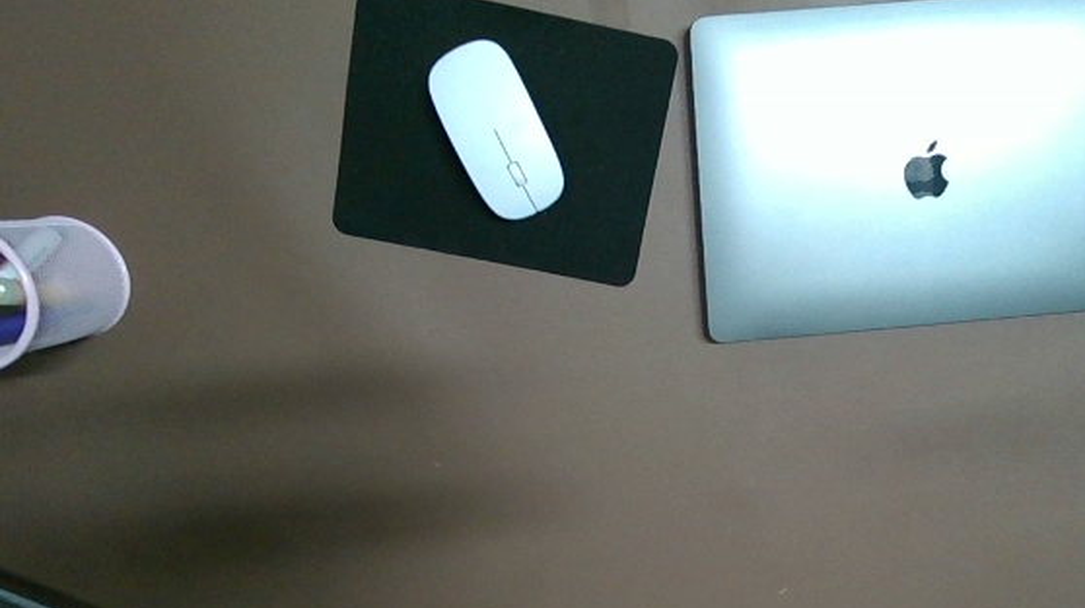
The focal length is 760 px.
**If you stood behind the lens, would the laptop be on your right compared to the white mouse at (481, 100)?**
yes

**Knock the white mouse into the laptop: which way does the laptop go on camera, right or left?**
right

